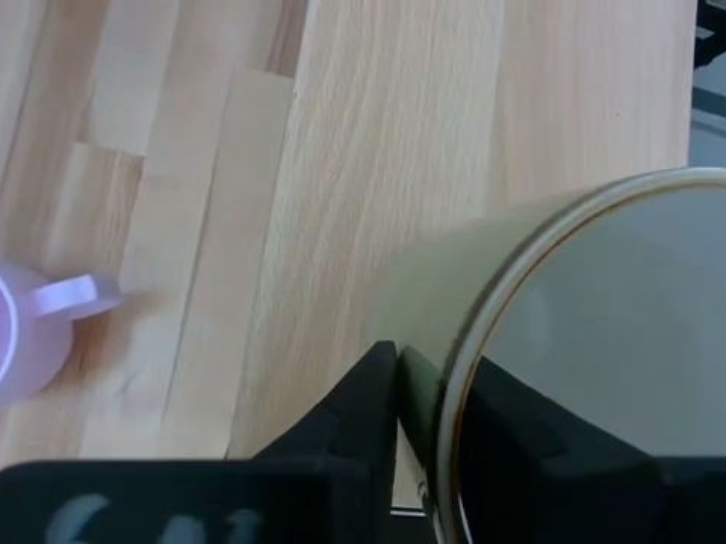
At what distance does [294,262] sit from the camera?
7.65 inches

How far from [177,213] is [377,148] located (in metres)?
0.178

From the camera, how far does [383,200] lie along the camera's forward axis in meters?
0.205

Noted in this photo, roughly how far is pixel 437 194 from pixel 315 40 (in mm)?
83

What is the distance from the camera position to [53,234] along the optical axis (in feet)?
1.020

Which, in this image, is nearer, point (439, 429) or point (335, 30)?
point (439, 429)

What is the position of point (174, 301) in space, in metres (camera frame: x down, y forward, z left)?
(0.019, 0.322, 0.123)

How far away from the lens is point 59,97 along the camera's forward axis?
320 millimetres

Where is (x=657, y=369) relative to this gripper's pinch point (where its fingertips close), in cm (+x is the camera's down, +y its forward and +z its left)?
(0.4, 1.1, -6.2)

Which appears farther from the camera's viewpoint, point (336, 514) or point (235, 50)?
point (235, 50)

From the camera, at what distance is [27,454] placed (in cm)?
29.5

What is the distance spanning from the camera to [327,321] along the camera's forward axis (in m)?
0.195

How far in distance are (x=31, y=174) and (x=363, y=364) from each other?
315 millimetres

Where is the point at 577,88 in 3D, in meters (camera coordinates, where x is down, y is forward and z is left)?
(-0.087, 0.231, -0.102)

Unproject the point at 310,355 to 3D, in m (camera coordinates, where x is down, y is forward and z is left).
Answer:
(0.033, 0.192, 0.020)

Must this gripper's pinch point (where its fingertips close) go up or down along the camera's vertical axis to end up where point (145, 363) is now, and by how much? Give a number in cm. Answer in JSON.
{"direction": "down", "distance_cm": 3.9}

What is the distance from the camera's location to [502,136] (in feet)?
0.722

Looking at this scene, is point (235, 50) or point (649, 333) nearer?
point (649, 333)

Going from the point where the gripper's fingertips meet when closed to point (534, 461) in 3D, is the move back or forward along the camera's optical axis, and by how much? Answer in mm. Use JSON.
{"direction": "back", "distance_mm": 51}

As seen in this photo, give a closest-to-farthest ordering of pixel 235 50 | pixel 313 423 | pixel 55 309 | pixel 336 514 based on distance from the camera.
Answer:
1. pixel 336 514
2. pixel 313 423
3. pixel 55 309
4. pixel 235 50

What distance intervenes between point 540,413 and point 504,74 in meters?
0.193

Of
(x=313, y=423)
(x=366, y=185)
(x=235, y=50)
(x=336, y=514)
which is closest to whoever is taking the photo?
(x=336, y=514)

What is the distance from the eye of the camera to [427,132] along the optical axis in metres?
0.213

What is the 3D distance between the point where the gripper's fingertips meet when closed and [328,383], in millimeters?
90

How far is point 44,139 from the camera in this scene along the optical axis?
12.42 inches

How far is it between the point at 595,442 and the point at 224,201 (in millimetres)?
309

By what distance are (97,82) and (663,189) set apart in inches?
13.84
